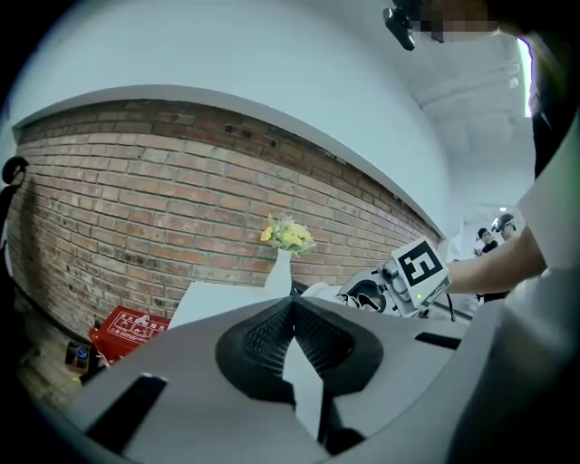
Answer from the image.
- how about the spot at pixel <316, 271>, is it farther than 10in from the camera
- yes
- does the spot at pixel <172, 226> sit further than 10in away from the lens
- yes
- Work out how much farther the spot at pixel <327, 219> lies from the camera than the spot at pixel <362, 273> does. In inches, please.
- 17.0in
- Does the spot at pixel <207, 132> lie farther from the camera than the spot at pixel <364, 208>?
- no
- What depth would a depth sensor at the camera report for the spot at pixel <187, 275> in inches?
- 17.6in
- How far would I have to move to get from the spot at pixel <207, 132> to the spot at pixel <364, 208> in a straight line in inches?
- 34.9in
